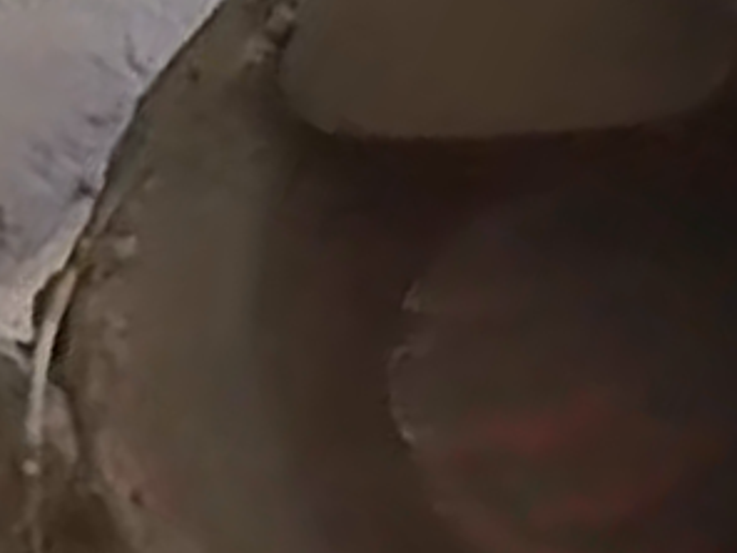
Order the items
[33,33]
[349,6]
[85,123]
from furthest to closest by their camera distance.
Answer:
[85,123]
[33,33]
[349,6]

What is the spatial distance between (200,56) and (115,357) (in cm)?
9.0

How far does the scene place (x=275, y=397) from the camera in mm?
625

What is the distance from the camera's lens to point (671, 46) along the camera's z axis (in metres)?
0.51

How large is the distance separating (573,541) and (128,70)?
0.23 m

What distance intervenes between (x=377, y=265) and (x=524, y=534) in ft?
0.36

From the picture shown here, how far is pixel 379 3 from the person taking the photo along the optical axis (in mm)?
533

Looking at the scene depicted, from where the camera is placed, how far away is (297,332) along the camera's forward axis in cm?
65.3

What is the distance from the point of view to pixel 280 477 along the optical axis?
61.5cm

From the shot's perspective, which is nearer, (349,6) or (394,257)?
(349,6)

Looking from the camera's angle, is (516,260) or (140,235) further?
(516,260)

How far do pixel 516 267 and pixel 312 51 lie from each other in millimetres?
171

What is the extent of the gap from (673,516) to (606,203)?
11.5 cm

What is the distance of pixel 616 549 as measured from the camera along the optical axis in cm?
66.3

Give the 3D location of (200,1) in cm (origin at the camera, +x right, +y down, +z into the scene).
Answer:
(-5.8, -9.6, 68.0)

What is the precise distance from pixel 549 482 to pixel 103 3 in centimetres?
22.4

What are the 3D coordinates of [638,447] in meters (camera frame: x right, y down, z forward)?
(0.096, 0.061, 0.676)

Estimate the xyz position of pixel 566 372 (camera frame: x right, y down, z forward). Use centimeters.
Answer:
(7.1, 3.5, 68.8)

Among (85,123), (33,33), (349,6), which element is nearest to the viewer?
(349,6)

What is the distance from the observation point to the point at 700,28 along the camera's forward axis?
50.2cm

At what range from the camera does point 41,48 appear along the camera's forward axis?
0.65 meters

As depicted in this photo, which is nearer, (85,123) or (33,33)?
(33,33)

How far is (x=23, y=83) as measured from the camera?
66.5 centimetres
